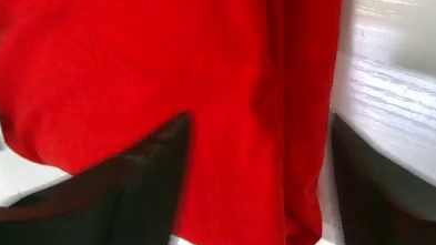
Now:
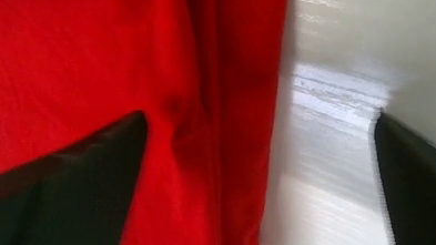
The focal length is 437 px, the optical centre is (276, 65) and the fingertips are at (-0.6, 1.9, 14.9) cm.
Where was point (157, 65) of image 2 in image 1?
[226, 11]
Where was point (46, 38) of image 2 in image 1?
out of view
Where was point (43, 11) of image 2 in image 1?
out of view
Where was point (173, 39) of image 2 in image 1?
out of view
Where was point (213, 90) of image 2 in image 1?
[278, 36]
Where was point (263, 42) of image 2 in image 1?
out of view
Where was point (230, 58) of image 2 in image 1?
[293, 6]
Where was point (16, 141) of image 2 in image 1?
[91, 96]
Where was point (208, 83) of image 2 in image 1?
[273, 29]
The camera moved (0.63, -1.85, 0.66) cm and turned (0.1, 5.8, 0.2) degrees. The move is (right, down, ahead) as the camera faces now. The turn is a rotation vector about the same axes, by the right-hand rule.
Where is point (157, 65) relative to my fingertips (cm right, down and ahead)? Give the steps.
Match in image 1: (226, 11)
Lens distortion: small
Without the rotation = (226, 11) rotated by (-0.1, -5.8, -0.2) degrees = (180, 11)
Disparity in y = 11 − 65 = -54 px
Pixels from centre = 11 − 65 = -54 px
Depth = (focal length × move down − pixels from centre × move ahead) ÷ disparity = (437 × (-1.85) − (-54) × 0.66) ÷ (-54) = (-808.45 − (-35.64)) ÷ (-54) = -772.81 ÷ (-54) = 14.3 cm
Right of the camera = (x − centre x) × depth ÷ focal length = (157 − 276) × 14.3 ÷ 437 = -3.9 cm
Down from the camera = (y − centre y) × depth ÷ focal length = (65 − 65) × 14.3 ÷ 437 = 0.0 cm
From the fingertips = (right, down, depth) − fingertips = (-3.9, 0.0, 14.3) − (-0.6, 1.9, 14.9) = (-3.3, -1.9, -0.6) cm
Between the fingers? maybe
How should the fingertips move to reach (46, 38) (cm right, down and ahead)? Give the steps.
Match in image 1: out of view, so can't triangulate
Depth ≈ 16.8 cm
Right of the camera = (x − centre x) × depth ÷ focal length = (46 − 276) × 16.8 ÷ 437 = -8.8 cm
Down from the camera = (y − centre y) × depth ÷ focal length = (38 − 65) × 16.8 ÷ 437 = -1.0 cm
From the fingertips = (right, down, depth) − fingertips = (-8.8, -1.0, 16.8) − (-0.6, 1.9, 14.9) = (-8.2, -2.9, 1.9) cm
Between the fingers? no
